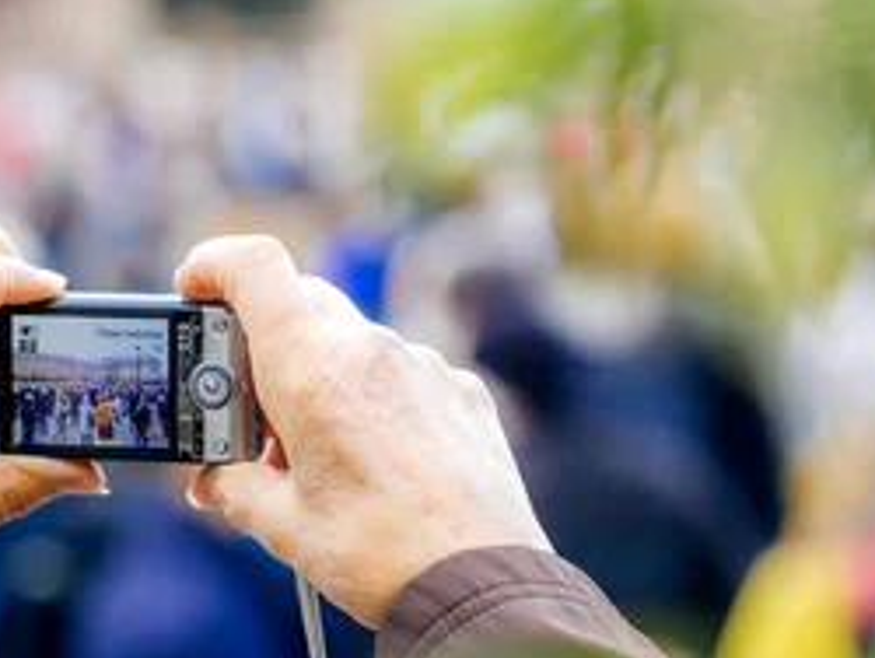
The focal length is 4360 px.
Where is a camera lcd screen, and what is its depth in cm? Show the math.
Position in the image: (92, 383)
Edges: (12, 369), (173, 400)
Span in the image = sqrt((173 - 12)^2 + (400 - 369)^2) = 164 px
Actual span ≈ 5.6 cm
Distance = focal length * actual span / span in the image = 4360 * 5.6 / 164 = 148.9 cm
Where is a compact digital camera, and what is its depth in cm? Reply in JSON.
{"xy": [124, 379], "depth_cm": 148.1}
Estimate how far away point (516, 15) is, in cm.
85.3
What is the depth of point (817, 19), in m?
0.846
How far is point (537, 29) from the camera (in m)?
0.859
